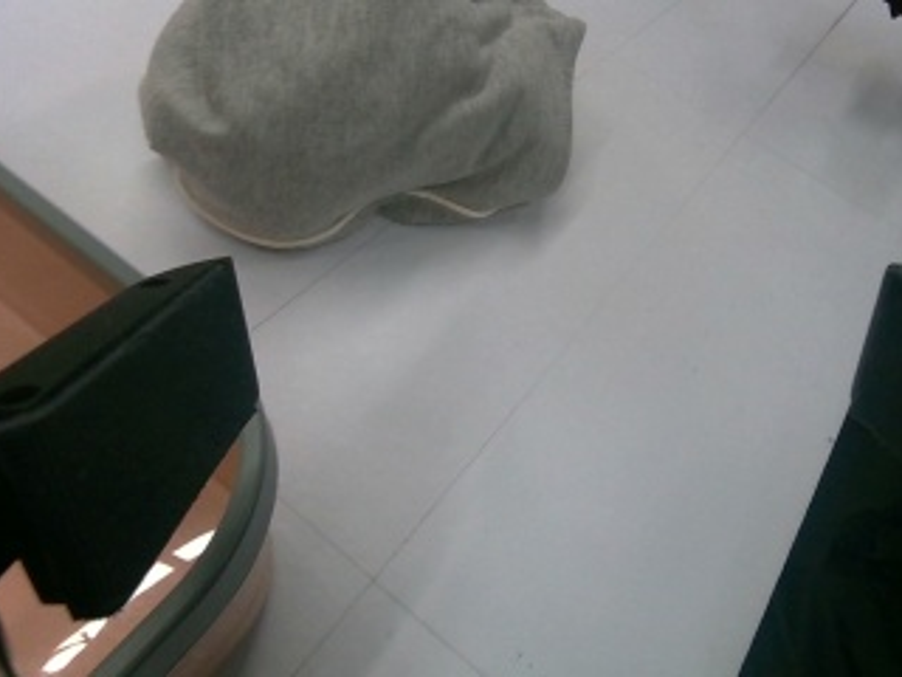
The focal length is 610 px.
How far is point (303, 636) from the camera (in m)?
0.176
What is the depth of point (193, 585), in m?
0.100
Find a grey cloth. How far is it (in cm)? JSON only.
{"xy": [331, 105], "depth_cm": 19.3}
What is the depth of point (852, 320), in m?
0.286
